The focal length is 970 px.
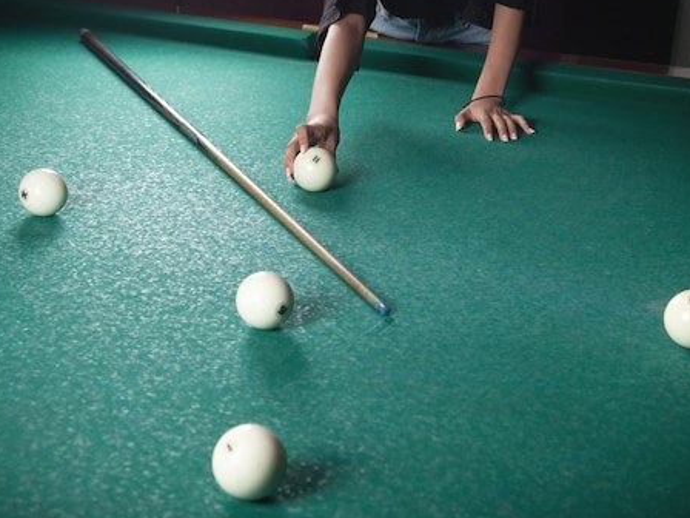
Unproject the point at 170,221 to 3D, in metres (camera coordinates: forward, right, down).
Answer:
(1.69, -0.31, -0.07)

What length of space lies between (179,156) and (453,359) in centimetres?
103

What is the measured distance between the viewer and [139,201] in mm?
1789

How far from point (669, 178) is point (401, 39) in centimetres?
130

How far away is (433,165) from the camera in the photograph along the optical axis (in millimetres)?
2065

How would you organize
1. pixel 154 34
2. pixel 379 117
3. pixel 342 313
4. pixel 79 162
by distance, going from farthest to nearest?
1. pixel 154 34
2. pixel 379 117
3. pixel 79 162
4. pixel 342 313

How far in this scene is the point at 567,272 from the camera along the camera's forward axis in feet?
5.13

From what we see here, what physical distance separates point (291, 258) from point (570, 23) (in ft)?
13.9

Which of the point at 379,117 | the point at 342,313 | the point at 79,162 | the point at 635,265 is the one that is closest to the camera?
the point at 342,313

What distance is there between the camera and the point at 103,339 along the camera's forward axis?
49.1 inches

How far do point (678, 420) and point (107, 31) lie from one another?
2.46 m

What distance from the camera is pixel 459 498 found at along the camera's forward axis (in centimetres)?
94

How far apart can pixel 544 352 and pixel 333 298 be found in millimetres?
313

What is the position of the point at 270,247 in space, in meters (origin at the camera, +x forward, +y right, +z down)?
(1.60, -0.12, -0.02)

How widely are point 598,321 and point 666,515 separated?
1.59ft

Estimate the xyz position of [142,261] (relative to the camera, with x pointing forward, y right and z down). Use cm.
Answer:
(153, -32, 0)

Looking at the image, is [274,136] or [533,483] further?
[274,136]

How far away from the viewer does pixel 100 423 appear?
1.05 meters

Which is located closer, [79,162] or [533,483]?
[533,483]

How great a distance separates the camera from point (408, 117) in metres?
2.41

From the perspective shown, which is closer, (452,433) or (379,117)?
(452,433)

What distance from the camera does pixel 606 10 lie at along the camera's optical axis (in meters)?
5.26

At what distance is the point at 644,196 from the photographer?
77.4 inches
